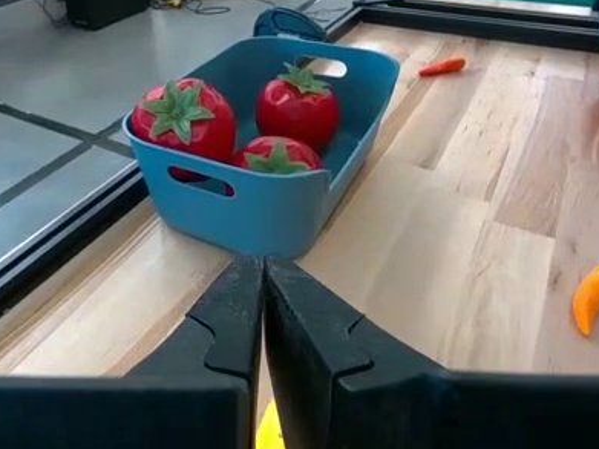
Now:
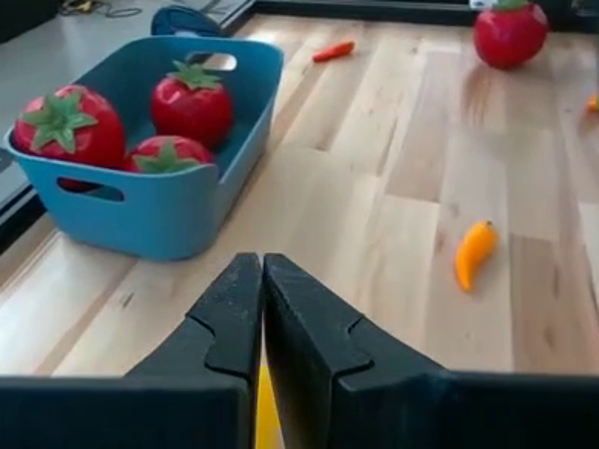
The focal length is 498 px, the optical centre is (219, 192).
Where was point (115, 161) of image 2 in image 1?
[226, 156]
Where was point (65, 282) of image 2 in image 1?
[160, 269]
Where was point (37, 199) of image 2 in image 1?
[142, 184]
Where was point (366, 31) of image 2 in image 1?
[478, 48]
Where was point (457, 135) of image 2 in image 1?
[577, 168]
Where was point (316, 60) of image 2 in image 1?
[423, 74]
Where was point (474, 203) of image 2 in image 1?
[595, 242]
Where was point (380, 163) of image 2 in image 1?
[489, 188]
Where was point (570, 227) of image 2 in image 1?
out of view
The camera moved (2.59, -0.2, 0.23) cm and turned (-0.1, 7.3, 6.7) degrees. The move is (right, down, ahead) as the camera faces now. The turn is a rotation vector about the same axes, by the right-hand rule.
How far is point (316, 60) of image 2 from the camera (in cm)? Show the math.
Same point in image 1: (423, 74)
Lens distortion: small
Without the rotation = (423, 74) rotated by (0.1, -7.3, -6.7) degrees = (338, 59)
Shift in x = 338 - 316 = 22 px
Pixels from centre = 338 - 219 = 119 px
Depth = (focal length * move right - pixels from centre * move ahead) / shift = (498 * 2.59 - 119 * 0.23) / 22 = (1289.82 - 27.37) / 22 = 1262.45 / 22 = 57.4 cm
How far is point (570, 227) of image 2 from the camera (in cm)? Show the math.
Same point in image 1: out of view, so can't triangulate
Depth: about 32.4 cm
